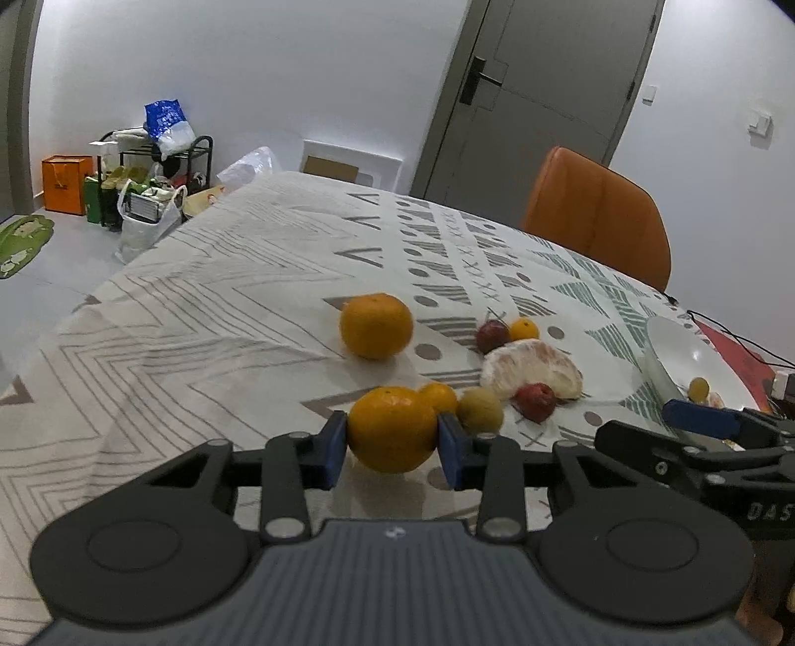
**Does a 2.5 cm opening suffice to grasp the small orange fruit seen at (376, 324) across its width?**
No.

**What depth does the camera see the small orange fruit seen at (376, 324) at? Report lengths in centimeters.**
Roughly 21.3 cm.

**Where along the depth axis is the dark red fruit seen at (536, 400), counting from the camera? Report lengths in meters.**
Roughly 0.219 m.

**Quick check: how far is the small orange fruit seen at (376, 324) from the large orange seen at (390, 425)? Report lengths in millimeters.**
Roughly 87 mm.

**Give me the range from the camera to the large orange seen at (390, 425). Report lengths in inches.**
Roughly 5.3 in.

